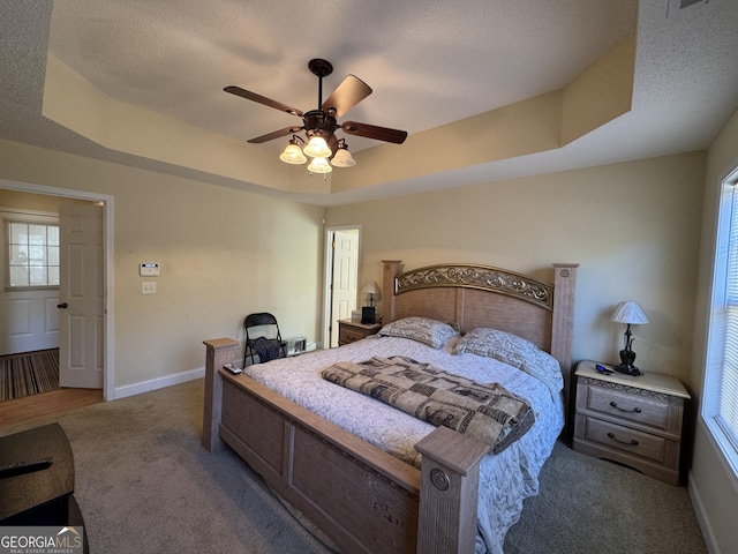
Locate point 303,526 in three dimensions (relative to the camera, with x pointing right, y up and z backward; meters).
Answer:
(-0.37, -1.40, -1.75)

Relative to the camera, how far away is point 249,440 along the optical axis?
2115 millimetres

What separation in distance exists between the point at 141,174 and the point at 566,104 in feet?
13.1

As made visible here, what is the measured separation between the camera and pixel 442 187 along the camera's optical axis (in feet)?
11.7

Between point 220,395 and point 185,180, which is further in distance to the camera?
point 185,180

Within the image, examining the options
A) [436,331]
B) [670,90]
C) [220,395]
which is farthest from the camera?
[436,331]

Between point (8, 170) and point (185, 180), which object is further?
point (185, 180)

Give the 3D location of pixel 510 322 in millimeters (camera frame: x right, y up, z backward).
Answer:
(1379, -445, -3041)

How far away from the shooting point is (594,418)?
2.41m

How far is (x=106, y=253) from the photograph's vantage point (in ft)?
10.4

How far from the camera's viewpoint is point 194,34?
1832 millimetres

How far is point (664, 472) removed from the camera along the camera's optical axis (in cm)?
216

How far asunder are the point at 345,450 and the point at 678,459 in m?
2.35

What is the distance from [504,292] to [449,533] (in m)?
2.39

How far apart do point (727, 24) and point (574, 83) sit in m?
1.07

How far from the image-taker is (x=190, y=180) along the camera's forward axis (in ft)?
11.9

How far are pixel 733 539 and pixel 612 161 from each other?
248 centimetres

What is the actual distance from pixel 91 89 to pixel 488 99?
3109 millimetres

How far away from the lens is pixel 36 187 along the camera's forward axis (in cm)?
275

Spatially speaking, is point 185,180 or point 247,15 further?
point 185,180

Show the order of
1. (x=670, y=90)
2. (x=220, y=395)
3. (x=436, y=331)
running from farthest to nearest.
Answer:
(x=436, y=331) > (x=220, y=395) > (x=670, y=90)

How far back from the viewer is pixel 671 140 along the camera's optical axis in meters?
2.16

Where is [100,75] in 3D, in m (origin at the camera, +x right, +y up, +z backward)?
(-1.98, 1.48, -2.30)
